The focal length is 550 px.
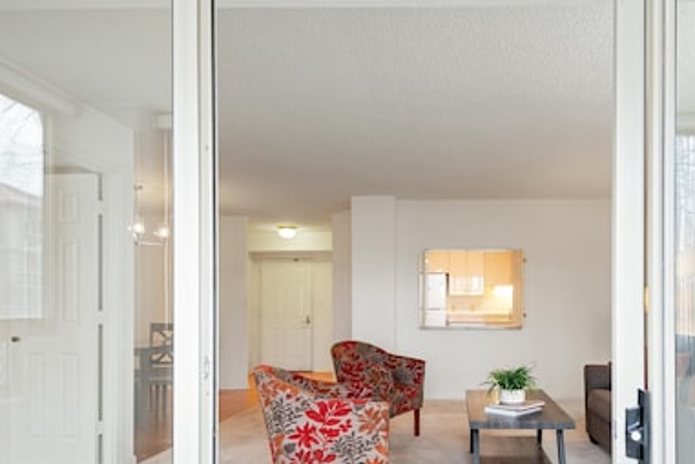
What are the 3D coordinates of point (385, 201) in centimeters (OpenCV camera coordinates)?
(47, -33, 641)

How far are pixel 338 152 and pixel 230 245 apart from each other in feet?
11.7

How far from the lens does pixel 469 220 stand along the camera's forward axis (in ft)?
21.2

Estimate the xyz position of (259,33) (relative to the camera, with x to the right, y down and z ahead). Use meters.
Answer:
(-0.38, -0.89, 2.75)

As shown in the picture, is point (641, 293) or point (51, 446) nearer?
point (641, 293)

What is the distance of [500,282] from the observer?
6.62m

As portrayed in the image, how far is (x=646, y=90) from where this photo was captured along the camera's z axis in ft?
3.66

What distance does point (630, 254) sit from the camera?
42.6 inches

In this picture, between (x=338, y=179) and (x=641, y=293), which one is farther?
(x=338, y=179)

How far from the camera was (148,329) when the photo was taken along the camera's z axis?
1.40 m

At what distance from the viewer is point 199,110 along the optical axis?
1312mm

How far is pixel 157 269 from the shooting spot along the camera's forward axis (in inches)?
52.8

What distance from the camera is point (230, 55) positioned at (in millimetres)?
3002

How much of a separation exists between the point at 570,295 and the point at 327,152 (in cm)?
342

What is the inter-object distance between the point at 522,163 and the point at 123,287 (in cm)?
397

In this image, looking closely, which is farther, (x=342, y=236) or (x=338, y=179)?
(x=342, y=236)

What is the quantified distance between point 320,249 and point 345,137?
510 cm

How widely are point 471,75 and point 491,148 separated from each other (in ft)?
4.72

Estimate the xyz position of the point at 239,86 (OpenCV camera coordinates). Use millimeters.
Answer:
(-581, -809, 3397)

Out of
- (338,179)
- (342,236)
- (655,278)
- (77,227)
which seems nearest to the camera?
(655,278)

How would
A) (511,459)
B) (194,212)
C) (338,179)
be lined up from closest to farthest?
(194,212) < (511,459) < (338,179)

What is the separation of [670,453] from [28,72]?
203 centimetres

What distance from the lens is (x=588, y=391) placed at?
4375mm
